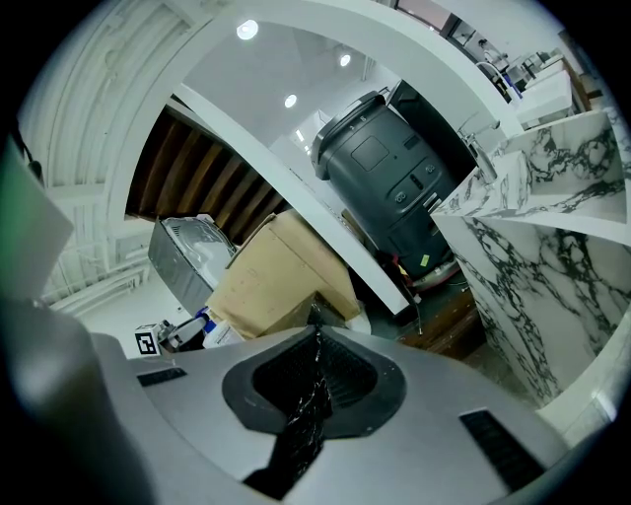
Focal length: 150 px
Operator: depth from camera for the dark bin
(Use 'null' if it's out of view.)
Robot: 62.3 cm
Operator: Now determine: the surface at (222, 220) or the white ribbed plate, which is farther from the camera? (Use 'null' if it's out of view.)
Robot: null
